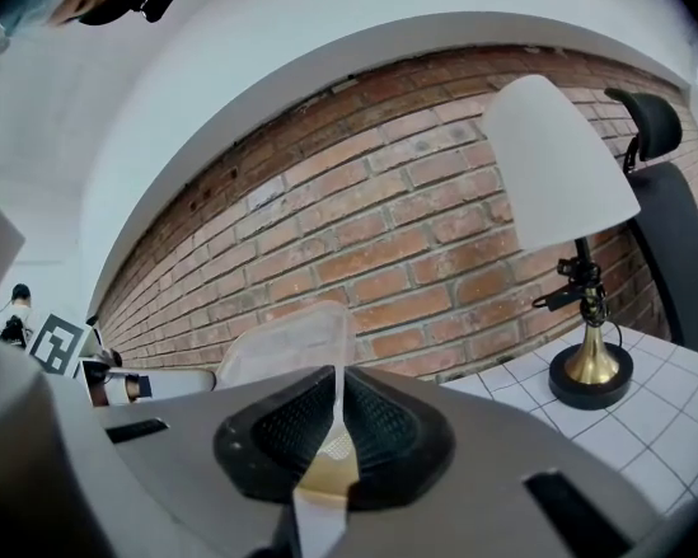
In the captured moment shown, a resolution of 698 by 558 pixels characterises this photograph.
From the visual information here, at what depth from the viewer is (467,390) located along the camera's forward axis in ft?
0.91

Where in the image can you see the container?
(285,347)

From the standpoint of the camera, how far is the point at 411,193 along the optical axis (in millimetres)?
347

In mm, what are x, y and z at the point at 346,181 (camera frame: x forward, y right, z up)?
(373, -4, 204)

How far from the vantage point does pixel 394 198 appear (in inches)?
14.02

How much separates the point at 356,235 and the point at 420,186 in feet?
0.52

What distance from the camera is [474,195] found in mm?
317

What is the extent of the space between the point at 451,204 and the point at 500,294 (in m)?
0.19

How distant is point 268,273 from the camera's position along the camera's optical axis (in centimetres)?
42.7

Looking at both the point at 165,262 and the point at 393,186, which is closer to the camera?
the point at 393,186

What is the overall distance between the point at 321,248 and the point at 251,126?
36.7cm

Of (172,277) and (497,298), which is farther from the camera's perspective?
(172,277)

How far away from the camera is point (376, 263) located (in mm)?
368

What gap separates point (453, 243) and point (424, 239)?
0.183 feet

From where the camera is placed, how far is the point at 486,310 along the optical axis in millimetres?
324

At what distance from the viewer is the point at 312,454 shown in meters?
0.08

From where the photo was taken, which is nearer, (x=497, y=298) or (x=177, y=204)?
(x=497, y=298)

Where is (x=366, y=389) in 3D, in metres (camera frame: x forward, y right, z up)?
(0.086, 0.009, -0.054)
